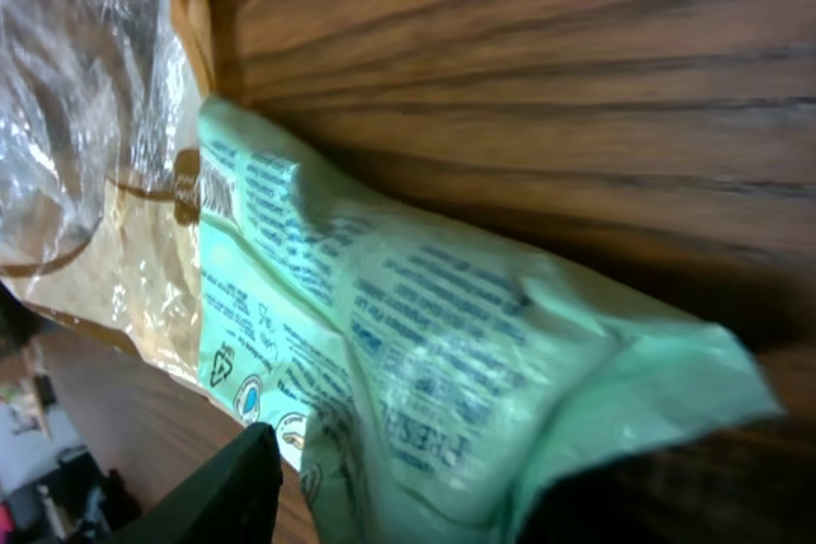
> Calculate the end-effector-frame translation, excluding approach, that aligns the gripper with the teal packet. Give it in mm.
Right: 9 mm and up: 29 mm.
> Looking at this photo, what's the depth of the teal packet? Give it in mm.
~70 mm.
